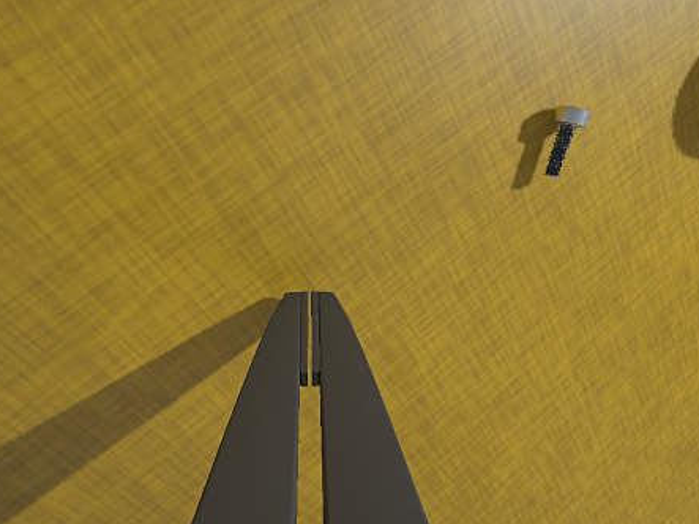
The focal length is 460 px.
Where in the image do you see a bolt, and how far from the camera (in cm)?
(564, 133), 16.1 cm

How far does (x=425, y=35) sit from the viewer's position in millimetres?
134

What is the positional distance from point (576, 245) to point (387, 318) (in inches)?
3.47

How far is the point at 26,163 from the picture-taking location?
102 mm

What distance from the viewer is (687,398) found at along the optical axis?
272 mm

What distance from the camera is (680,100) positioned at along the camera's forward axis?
19.0 centimetres

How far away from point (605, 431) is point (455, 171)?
0.174 metres

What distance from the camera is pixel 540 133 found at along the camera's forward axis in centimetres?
16.5

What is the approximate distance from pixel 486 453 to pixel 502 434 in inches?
0.43

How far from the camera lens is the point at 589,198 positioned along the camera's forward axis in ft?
0.613

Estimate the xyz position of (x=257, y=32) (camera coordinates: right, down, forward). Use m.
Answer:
(-0.024, -0.061, 0.114)

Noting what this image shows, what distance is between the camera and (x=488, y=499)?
0.741 ft

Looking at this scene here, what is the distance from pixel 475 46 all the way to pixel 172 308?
123mm

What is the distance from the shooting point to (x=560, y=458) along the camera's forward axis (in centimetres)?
23.9

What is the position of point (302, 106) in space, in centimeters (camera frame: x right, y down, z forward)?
(-1.4, -4.4, 12.6)
